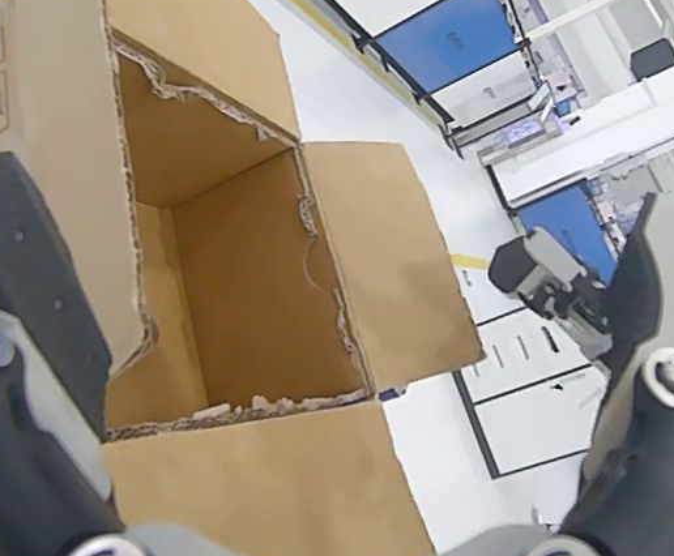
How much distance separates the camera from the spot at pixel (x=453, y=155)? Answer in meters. 5.549m
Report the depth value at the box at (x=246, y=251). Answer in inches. 22.1in
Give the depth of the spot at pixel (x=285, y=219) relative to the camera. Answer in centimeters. 54.6cm
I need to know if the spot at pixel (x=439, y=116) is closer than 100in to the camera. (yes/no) no
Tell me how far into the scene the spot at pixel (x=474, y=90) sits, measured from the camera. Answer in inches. 200.5in
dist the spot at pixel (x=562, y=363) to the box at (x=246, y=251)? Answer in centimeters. 281.8cm
